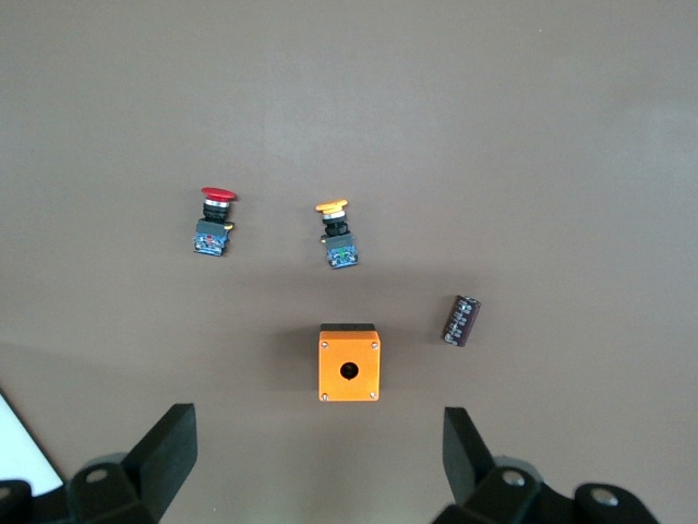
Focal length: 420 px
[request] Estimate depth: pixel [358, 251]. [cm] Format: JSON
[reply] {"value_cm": 54.2}
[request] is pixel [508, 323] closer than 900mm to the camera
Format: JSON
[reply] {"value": true}
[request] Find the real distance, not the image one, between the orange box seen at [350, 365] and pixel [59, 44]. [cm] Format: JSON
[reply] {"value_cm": 50.5}
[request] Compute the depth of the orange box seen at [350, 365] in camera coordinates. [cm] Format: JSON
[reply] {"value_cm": 51.6}
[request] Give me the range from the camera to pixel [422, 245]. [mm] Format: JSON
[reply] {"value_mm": 544}
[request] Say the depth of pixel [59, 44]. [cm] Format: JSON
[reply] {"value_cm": 48.1}
